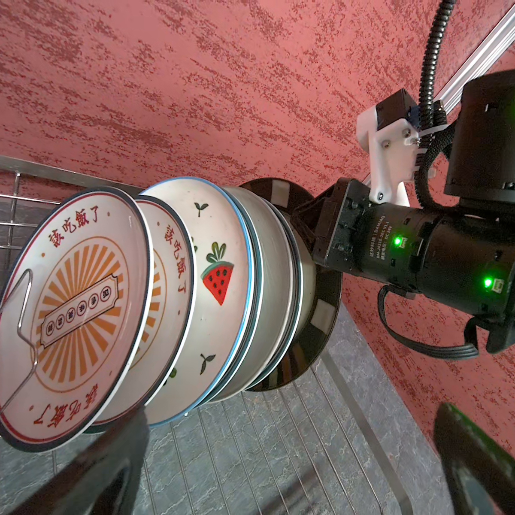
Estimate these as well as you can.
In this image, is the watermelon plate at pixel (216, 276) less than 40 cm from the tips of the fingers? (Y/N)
Y.
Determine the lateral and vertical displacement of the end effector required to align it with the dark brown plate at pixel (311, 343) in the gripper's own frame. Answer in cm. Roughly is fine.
2 cm to the right / 11 cm down.
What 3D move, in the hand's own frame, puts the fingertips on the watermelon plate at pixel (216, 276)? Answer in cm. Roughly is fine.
6 cm to the left / 4 cm down / 15 cm forward.
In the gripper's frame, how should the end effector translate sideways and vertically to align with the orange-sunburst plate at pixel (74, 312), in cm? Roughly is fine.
17 cm to the left / 5 cm down.
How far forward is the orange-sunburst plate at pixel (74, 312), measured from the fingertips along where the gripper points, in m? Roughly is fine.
Approx. 0.12 m.
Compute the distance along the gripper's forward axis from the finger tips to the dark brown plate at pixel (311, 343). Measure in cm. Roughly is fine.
Approx. 15 cm.
